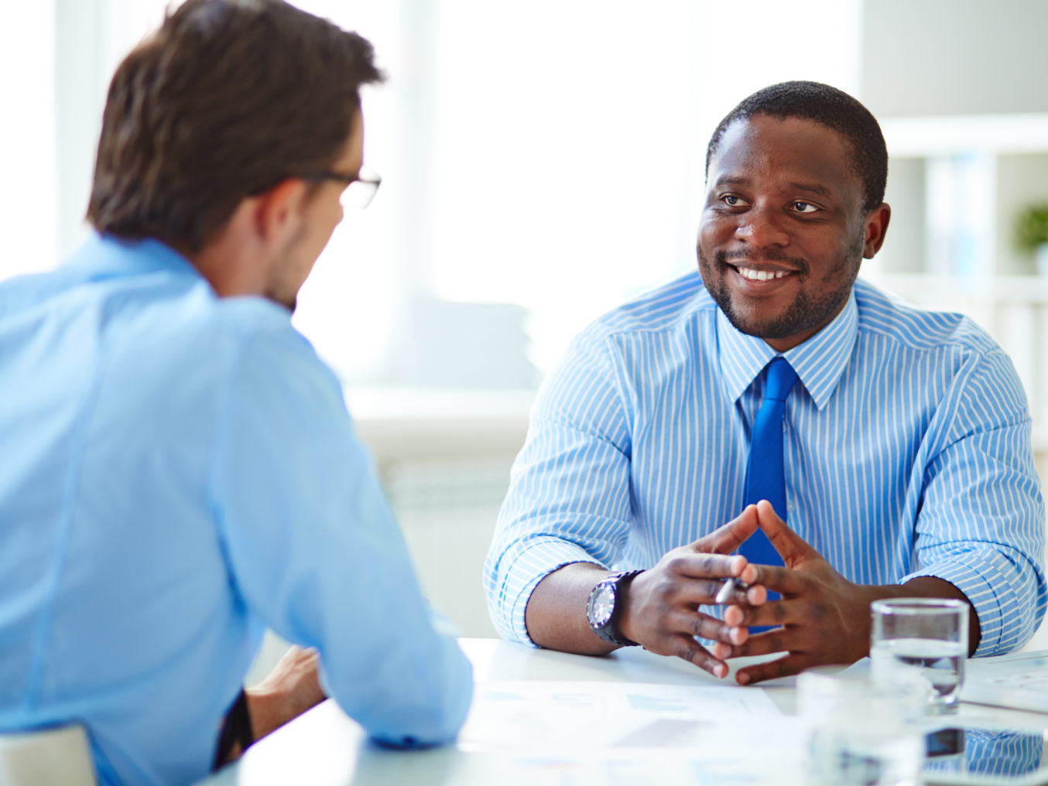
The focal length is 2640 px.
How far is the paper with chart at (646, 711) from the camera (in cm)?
220.8
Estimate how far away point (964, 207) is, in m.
4.131
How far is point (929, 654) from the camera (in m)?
2.214
